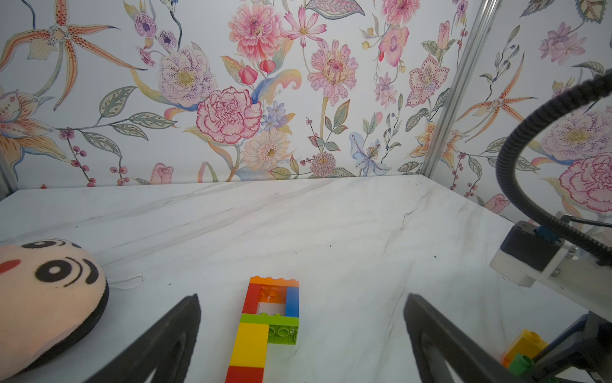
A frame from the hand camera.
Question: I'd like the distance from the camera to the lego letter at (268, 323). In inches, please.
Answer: 8.9

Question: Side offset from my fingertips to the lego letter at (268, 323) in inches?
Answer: left: 1.4

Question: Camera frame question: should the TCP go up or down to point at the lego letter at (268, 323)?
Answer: down

